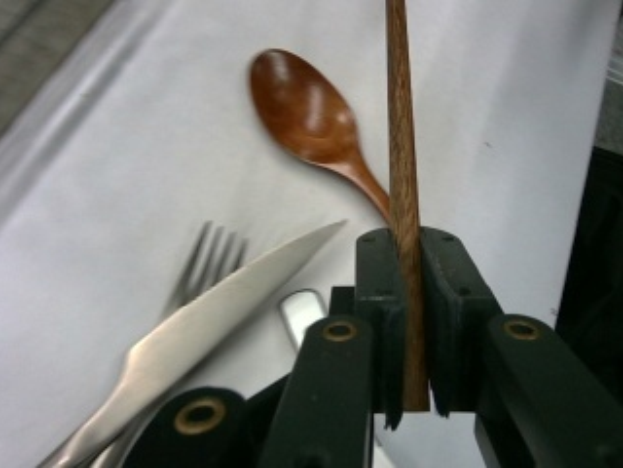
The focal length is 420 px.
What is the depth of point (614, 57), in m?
1.16
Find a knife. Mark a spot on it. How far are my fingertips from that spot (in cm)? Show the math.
Where the fingertips would meet: at (405, 262), depth ≈ 11.4 cm
Knife: at (211, 322), depth ≈ 16.1 cm
Forward = object depth − fingertip depth = 16.1 − 11.4 = 4.7 cm
Right of the fingertips ≈ -7.0 cm
Down from the fingertips ≈ 2.6 cm
Straight-line distance = √(forward² + right² + down²) = √(4.7² + (-7.0)² + 2.6²) = 8.8 cm
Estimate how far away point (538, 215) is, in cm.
21.7
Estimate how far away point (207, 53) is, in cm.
21.9
